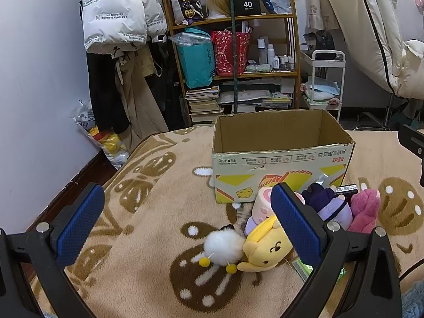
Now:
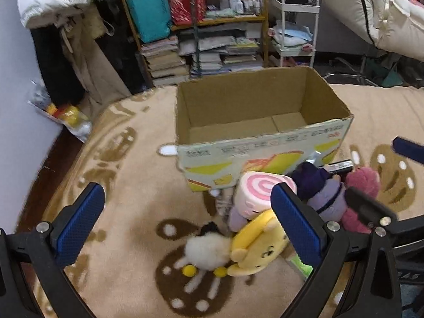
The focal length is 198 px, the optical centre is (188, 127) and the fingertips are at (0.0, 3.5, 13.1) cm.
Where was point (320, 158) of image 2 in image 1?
[328, 181]
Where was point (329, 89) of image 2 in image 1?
[339, 127]
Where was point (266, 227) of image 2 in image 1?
[275, 224]
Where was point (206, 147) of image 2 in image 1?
[234, 157]
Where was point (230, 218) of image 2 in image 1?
[246, 225]
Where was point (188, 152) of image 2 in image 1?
[220, 160]
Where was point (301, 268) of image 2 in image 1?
[303, 269]
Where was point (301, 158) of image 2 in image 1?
[311, 179]
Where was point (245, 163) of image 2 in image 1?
[263, 177]
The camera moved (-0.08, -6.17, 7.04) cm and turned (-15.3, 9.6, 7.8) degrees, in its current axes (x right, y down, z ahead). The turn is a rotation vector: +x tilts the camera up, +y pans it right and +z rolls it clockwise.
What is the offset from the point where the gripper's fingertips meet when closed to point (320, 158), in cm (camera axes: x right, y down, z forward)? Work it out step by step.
Match in image 1: (328, 181)
Lens distortion: too large to triangulate
Depth by eye: about 25.2 cm
Right of the camera: about 20.3 cm
Down from the camera: about 4.8 cm
From the fingertips = (right, down, depth) - fingertips = (20.3, 4.8, 25.2) - (0.0, 3.5, 13.1) = (20.3, 1.3, 12.1) cm
Between the fingers? no
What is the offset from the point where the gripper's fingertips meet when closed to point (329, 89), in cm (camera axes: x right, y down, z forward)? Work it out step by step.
Match in image 1: (339, 127)
Lens distortion: too large to triangulate
Depth by eye: about 24.9 cm
Right of the camera: about 22.2 cm
Down from the camera: about -6.0 cm
From the fingertips = (right, down, depth) - fingertips = (22.2, -6.0, 24.9) - (0.0, 3.5, 13.1) = (22.2, -9.5, 11.8) cm
Between the fingers? no
